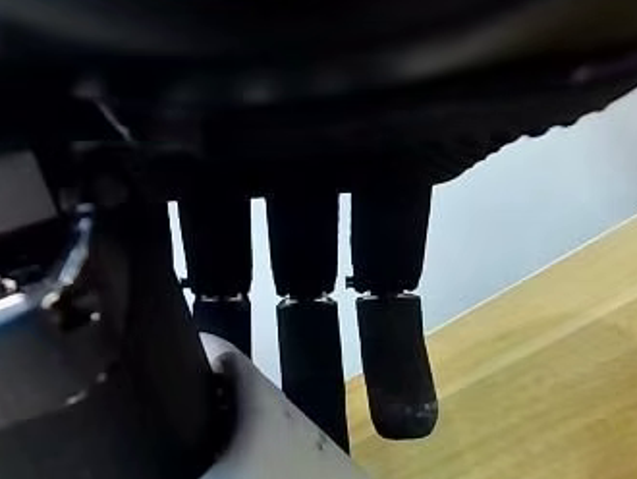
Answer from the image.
[request] How far does the camera sit from the point at (49,437) in inches?
[reply] Roughly 2.2 inches.
[request] Estimate how far from the lens the point at (313,385) is. Measure in inches.
[reply] Roughly 5.3 inches.
[request] What's the 3D distance the point at (172,155) to the point at (427,169) in inches?
[reply] Roughly 1.8 inches.
[request] What distance is the point at (236,431) from the camera at in inches?
[reply] Roughly 2.7 inches.
[request] Between the point at (288,427) and the point at (427,169), which is nearer the lens?
[reply] The point at (288,427).
